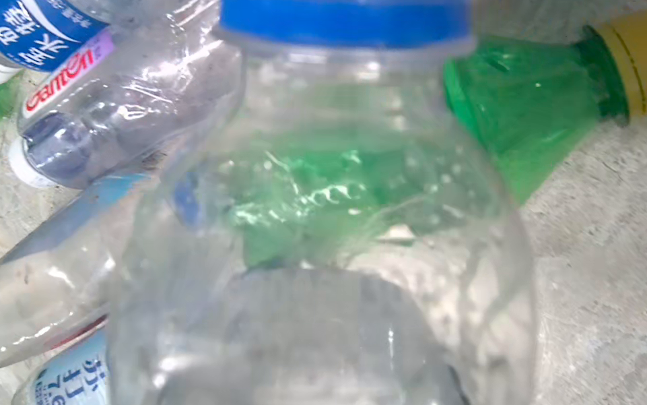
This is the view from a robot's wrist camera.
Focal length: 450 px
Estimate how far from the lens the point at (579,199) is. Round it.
Its depth is about 18cm.
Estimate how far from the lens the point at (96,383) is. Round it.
Its depth is about 22cm.
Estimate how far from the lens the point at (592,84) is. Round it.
Its depth is about 14cm.
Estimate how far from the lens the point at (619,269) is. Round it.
Its depth is about 19cm.
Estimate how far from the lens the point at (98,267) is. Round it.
Its depth is about 21cm.
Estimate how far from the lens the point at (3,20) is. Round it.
Its depth is about 19cm.
